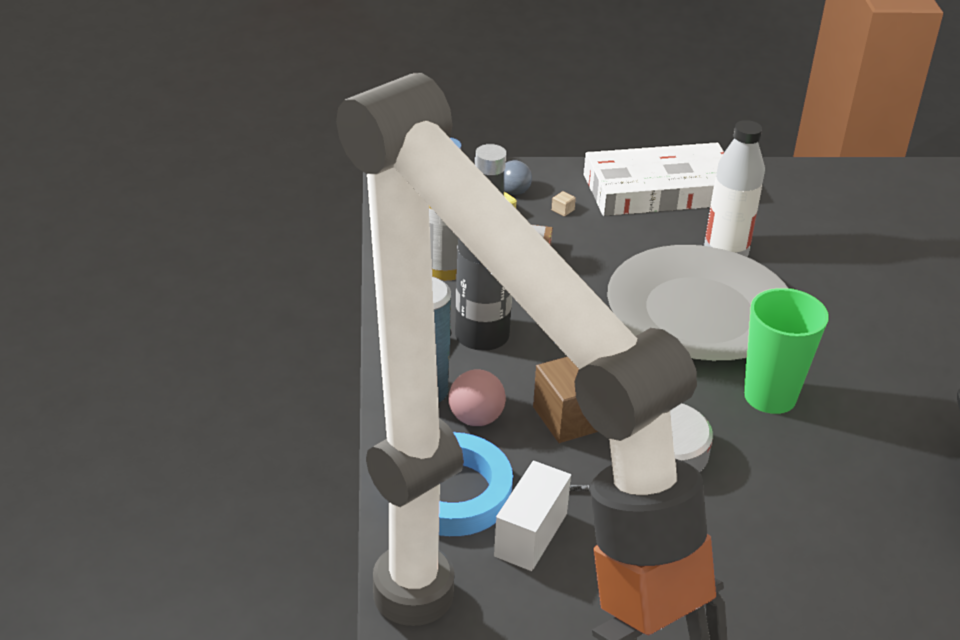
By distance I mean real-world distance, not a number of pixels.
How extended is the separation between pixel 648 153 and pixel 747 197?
0.696 feet

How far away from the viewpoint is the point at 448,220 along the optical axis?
0.92 meters

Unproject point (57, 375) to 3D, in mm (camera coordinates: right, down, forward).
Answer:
(-764, 100, 2510)

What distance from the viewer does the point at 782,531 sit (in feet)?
4.28

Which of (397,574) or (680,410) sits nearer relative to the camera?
(397,574)

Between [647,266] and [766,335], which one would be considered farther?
[647,266]

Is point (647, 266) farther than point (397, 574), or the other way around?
point (647, 266)

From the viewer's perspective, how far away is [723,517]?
4.318 feet

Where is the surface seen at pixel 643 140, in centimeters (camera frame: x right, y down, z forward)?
(38.0, -41.7, 322.7)

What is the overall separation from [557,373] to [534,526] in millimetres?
203

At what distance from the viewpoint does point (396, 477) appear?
3.590 feet

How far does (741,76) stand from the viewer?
3.49 m

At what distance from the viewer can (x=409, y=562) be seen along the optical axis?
1.17 m

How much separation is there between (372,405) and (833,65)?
152.1 centimetres

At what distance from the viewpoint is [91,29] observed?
11.666 ft

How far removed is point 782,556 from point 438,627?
32.8 centimetres

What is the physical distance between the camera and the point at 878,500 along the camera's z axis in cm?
134.1
